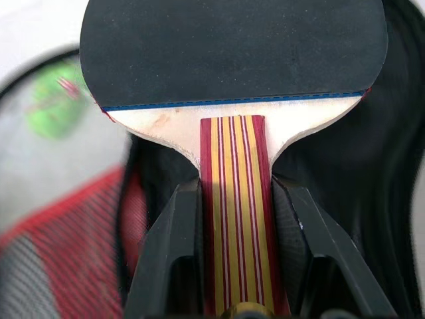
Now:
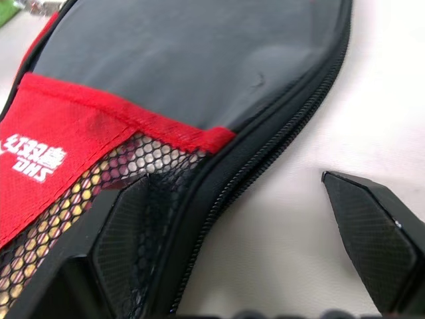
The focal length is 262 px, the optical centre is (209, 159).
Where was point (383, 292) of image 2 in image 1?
on the gripper
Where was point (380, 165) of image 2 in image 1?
out of view
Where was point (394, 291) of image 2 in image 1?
on the gripper
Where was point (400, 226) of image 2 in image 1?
on the gripper
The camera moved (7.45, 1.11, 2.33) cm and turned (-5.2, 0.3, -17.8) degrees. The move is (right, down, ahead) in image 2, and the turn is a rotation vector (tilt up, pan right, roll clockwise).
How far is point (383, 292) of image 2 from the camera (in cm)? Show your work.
Match in image 1: it moves with the camera, so can't triangulate
Estimated depth ≈ 6.9 cm
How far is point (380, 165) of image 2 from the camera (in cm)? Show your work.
Match in image 1: out of view, so can't triangulate
Estimated depth ≈ 10.2 cm
